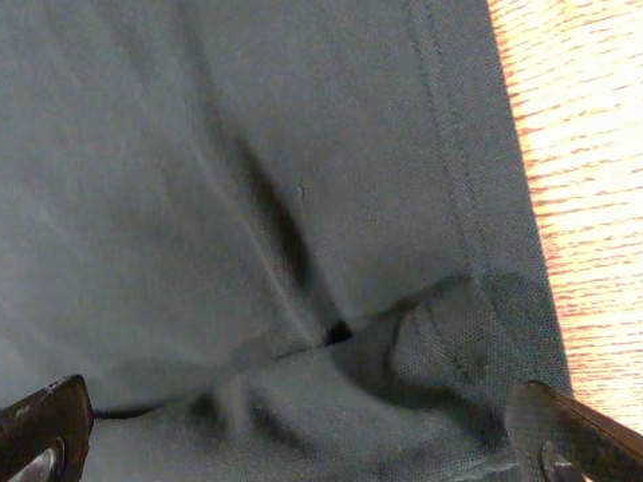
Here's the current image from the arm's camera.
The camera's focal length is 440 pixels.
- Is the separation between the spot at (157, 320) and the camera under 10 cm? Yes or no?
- No
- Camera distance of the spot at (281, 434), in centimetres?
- Around 16.2 cm
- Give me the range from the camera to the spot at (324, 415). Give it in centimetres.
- Around 15.3 cm
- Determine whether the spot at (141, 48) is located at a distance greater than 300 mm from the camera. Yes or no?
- No
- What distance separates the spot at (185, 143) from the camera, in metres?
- Around 0.155 m
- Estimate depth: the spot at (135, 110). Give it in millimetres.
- Around 160 mm
